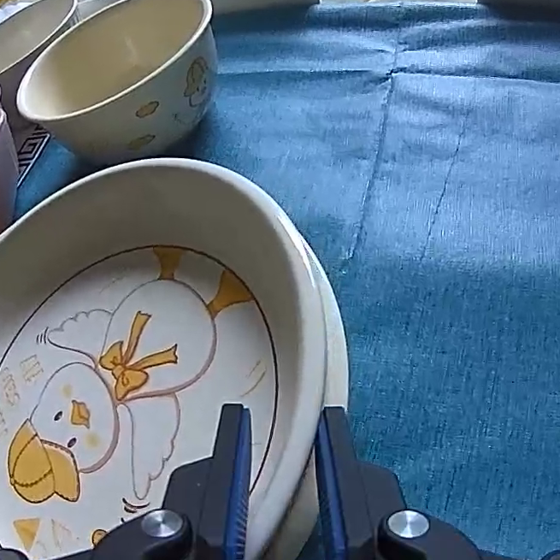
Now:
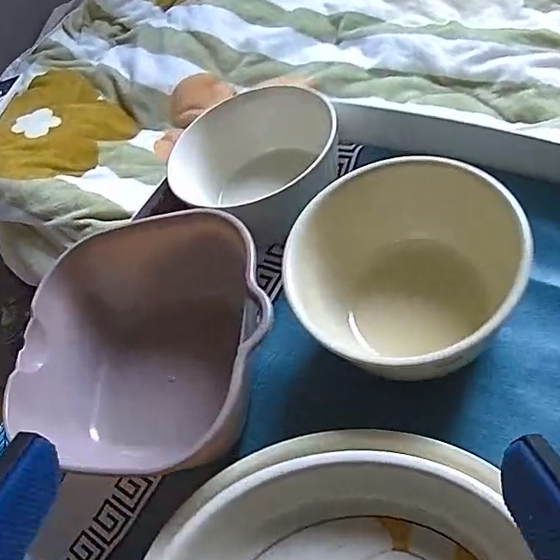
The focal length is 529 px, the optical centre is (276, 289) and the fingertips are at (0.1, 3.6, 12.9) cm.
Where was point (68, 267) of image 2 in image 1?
out of view
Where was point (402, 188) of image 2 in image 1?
[122, 23]
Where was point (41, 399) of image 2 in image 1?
out of view
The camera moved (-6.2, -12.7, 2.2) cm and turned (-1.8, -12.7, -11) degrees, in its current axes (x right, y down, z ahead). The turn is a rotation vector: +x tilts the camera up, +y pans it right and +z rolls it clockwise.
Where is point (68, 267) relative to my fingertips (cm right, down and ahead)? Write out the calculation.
Same point in image 1: out of view, so can't triangulate
Estimated depth ≈ 31.9 cm
Right of the camera ≈ -13.2 cm
Down from the camera ≈ -1.4 cm
Offset = (right, down, depth) − fingertips = (-13.2, -1.4, 31.9) − (0.1, 3.6, 12.9) = (-13.3, -5.0, 19.0) cm
Would the fingertips close on that exact spot? no
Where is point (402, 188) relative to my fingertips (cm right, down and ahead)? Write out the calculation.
Same point in image 1: (122, 23)
Lens distortion: too large to triangulate
Estimated depth ≈ 27.1 cm
Right of the camera ≈ 6.7 cm
Down from the camera ≈ -5.3 cm
Offset = (right, down, depth) − fingertips = (6.7, -5.3, 27.1) − (0.1, 3.6, 12.9) = (6.6, -8.9, 14.2) cm
Would the fingertips close on that exact spot? no
